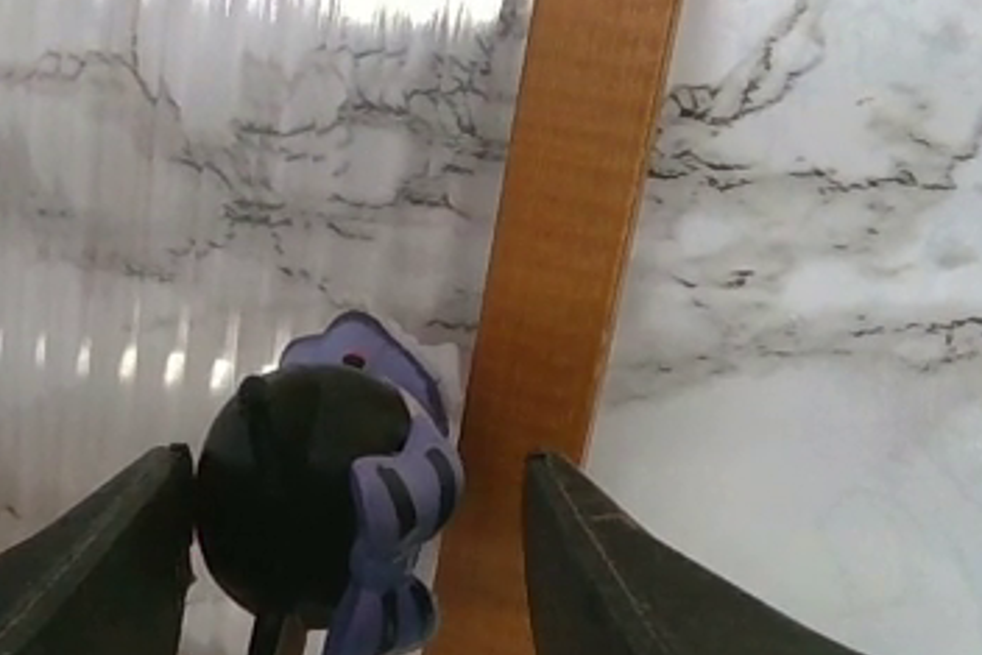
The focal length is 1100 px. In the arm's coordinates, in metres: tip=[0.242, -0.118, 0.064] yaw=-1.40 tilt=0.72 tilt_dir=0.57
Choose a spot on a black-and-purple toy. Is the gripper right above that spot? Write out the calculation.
Black-and-purple toy: at (325, 497)
Spot straight below the gripper: (353, 479)
Error right in the image ≈ 0.000 m
Error up in the image ≈ 0.002 m
Image right, in the arm's axes = (cos(yaw), sin(yaw)) = (cos(-1.40), sin(-1.40)) = (0.170, -0.985)
Image up, in the arm's axes = (-sin(yaw), cos(yaw)) = (0.985, 0.170)
Move = error right × image right + error up × image up = 0.000 × (0.170, -0.985) + 0.002 × (0.985, 0.170) = (0.002, 0.000) m
Target = tip + move = (0.242, -0.118) + (0.002, 0.000) = (0.244, -0.118) m
Length of the move = √(0.002² + 0.000²) = 0.002 m
Lined up (within 0.02 m)? 0.002 < 0.02, so yes
